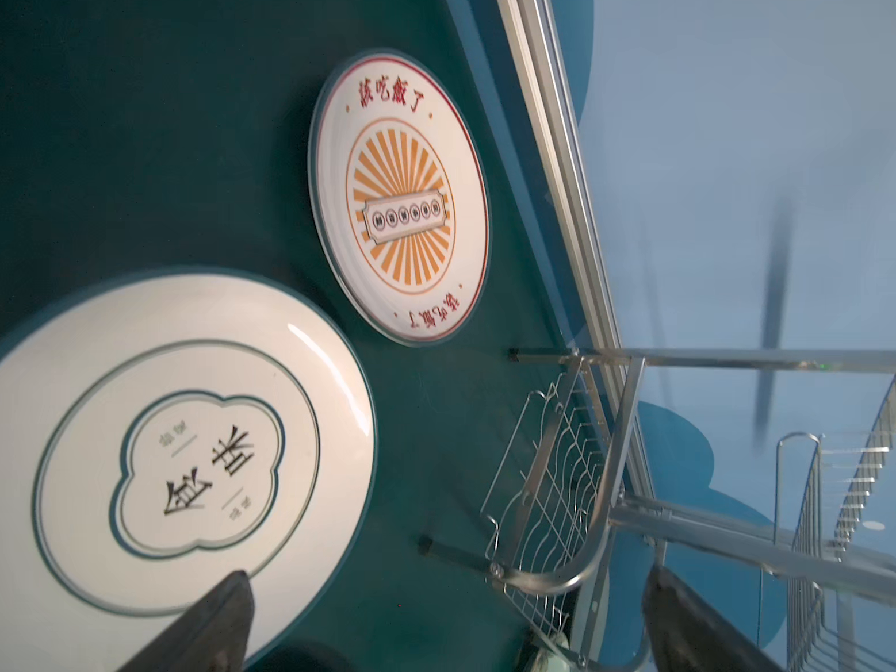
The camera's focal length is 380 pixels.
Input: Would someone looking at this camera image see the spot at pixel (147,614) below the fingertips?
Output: Yes.
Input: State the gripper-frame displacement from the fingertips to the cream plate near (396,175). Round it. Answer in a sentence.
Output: Along the gripper's own axes, the cream plate near (396,175) is offset from the fingertips by 4 cm left, 7 cm up and 26 cm forward.
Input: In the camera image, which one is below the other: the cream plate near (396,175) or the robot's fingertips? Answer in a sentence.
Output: The robot's fingertips appear below the cream plate near (396,175) in the camera image.
